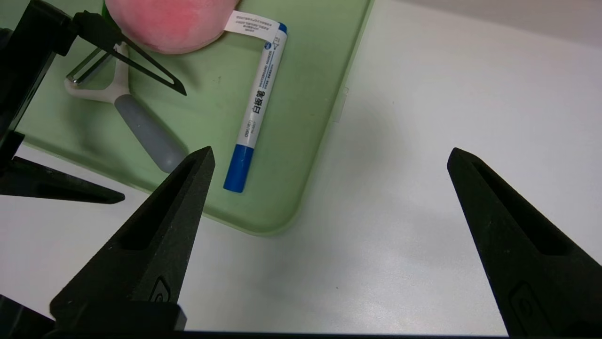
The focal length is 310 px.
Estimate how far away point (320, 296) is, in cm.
24.6
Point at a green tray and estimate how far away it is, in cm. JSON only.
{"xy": [74, 127], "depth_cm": 28.6}
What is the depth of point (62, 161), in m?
0.29
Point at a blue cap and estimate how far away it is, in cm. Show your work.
Position in the image: (243, 151)
Endpoints: (232, 191), (245, 145)
Size in pixels = √((245 - 232)² + (191 - 145)²) = 48 px
Actual size ≈ 3.9 cm
Distance from the camera = focal length · actual size / size in pixels = 310 · 3.9 / 48 = 25.2 cm
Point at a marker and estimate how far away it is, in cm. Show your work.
Position in the image: (274, 47)
Endpoints: (232, 191), (281, 23)
Size in pixels = √((281 - 232)² + (191 - 23)²) = 175 px
Actual size ≈ 14.4 cm
Distance from the camera = focal length · actual size / size in pixels = 310 · 14.4 / 175 = 25.5 cm
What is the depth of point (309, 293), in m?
0.25
